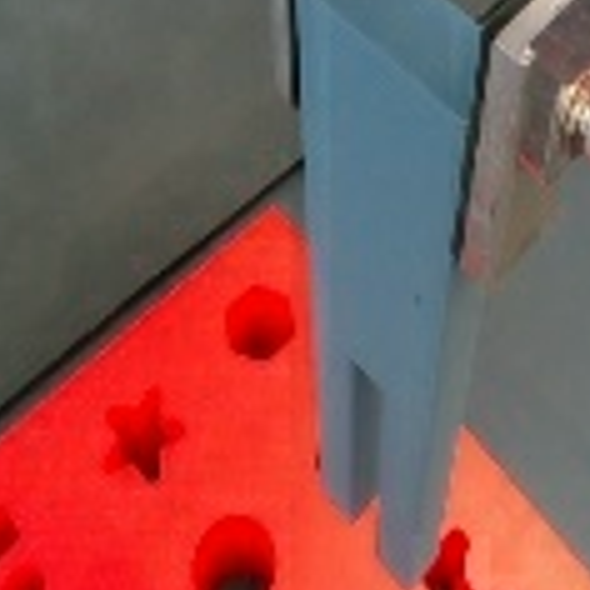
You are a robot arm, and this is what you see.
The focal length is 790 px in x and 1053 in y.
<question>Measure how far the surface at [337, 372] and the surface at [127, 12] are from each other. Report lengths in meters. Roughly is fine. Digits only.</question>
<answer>0.29</answer>
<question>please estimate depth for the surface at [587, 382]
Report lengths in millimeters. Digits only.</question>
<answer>436</answer>
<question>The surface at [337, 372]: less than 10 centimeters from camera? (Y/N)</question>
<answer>N</answer>
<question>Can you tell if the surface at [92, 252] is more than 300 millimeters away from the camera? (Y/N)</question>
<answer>Y</answer>
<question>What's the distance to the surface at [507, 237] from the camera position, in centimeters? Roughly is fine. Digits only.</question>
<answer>13</answer>
